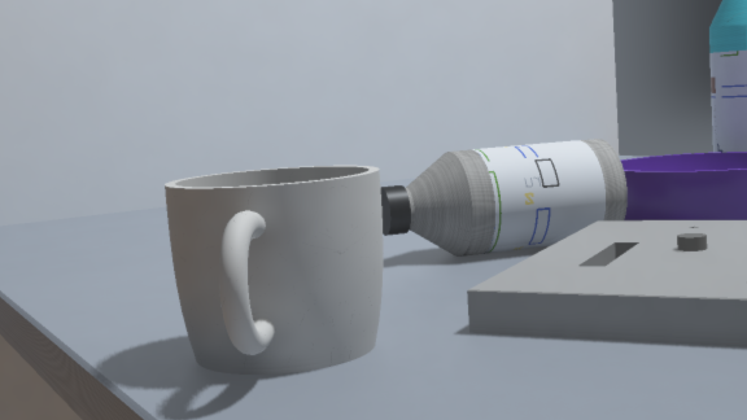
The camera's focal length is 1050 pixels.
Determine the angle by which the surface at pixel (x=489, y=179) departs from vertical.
30 deg.
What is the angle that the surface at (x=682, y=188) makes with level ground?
77 deg.
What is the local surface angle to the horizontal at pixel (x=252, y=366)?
77 deg.
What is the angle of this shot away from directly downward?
83 deg.
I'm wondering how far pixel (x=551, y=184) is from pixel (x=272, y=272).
0.281 metres.
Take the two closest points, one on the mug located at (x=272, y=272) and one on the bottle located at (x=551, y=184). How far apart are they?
0.146 metres.
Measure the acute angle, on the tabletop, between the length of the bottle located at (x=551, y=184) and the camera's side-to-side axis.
17 deg.
